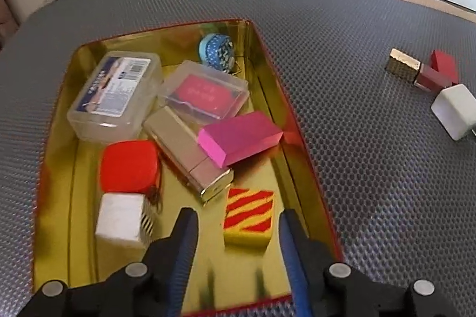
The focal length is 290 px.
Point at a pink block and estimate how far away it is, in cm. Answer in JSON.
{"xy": [240, 137], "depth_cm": 19.8}
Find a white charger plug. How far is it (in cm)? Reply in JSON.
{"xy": [459, 112], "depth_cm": 21.4}
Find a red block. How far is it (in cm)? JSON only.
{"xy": [443, 65], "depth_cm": 27.1}
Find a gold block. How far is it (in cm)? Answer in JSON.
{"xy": [403, 65], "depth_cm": 26.6}
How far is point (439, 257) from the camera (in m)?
0.17
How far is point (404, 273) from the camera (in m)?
0.17
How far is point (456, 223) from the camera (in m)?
0.18
